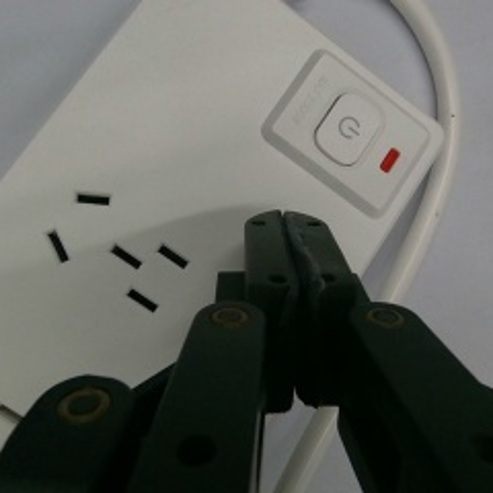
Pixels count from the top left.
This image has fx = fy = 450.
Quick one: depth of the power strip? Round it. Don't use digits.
eleven centimetres
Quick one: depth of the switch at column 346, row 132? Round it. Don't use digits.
eleven centimetres
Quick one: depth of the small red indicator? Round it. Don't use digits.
twelve centimetres
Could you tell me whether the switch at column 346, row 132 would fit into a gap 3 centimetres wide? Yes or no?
yes
